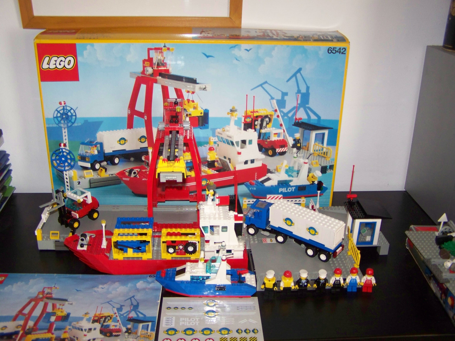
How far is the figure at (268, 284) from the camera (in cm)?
78.5
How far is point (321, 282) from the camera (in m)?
0.786
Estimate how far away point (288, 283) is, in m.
0.781
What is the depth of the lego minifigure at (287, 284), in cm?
78.9
